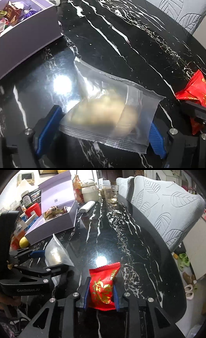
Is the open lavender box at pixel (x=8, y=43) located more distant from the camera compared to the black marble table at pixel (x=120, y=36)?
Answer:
No
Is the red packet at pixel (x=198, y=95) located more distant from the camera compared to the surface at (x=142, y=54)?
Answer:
No
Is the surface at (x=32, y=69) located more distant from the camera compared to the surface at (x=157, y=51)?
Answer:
No
